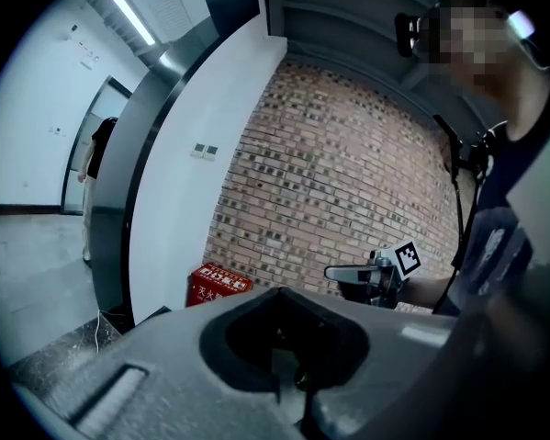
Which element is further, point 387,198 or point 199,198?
point 387,198

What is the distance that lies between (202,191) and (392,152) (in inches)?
61.16

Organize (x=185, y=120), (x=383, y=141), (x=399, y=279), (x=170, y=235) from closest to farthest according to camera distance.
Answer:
(x=399, y=279) → (x=185, y=120) → (x=170, y=235) → (x=383, y=141)

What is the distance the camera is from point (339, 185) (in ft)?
3.09

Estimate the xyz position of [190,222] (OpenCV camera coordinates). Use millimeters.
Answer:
(-548, 17, 827)

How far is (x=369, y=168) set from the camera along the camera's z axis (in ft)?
3.05

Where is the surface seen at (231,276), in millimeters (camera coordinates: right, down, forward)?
(-300, 386, 901)

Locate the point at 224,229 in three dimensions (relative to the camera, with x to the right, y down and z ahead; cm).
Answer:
(-36.6, 6.6, 97.6)

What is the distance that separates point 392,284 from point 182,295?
1194 millimetres

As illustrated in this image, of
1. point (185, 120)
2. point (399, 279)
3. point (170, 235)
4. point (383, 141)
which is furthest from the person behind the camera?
point (383, 141)

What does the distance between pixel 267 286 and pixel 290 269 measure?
21.5 centimetres

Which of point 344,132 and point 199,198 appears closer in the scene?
point 199,198

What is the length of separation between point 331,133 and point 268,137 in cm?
49.8

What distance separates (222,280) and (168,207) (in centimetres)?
56.3

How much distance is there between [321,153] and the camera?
0.94 metres

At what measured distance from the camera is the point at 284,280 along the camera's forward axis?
0.96 metres

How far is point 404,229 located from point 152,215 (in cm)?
180.7

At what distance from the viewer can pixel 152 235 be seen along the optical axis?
0.65 m

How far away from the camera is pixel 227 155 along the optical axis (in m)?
0.92

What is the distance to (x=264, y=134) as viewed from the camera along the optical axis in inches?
37.69

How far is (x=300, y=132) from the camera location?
94.7cm

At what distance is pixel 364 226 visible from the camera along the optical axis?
936mm

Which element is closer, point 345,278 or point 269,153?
point 345,278
